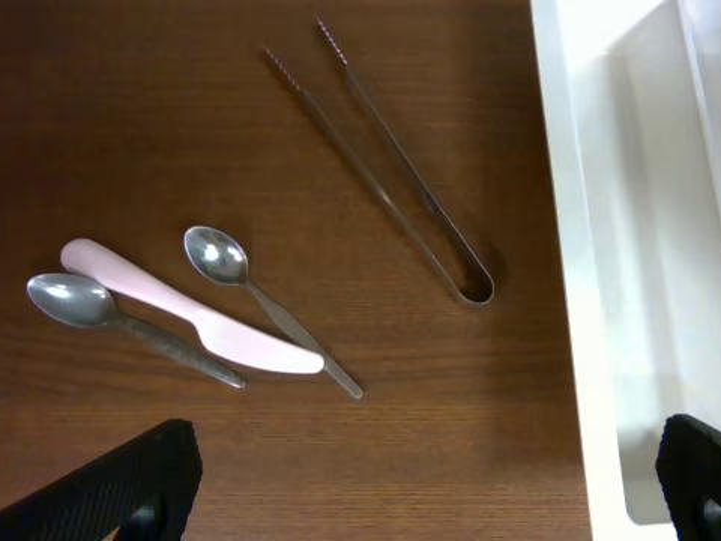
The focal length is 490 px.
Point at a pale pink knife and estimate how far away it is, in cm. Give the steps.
Position in the image: (232, 340)
Opposite edges: (62, 250), (306, 373)
Size in pixels = sqrt((306 - 62)^2 + (373 - 250)^2) = 273 px
True size: about 16.9 cm
Depth = focal length * true size / size in pixels = 490 * 16.9 / 273 = 30.3 cm
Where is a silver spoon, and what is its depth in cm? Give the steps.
Position in the image: (215, 253)
Opposite edges: (190, 229), (358, 398)
Size in pixels = sqrt((358 - 190)^2 + (398 - 229)^2) = 238 px
True size: about 13.9 cm
Depth = focal length * true size / size in pixels = 490 * 13.9 / 238 = 28.6 cm
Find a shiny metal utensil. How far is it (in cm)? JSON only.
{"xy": [476, 295], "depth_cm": 29.9}
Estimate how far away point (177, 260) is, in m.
0.299
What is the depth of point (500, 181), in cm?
31.7
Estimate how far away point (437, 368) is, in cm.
28.9
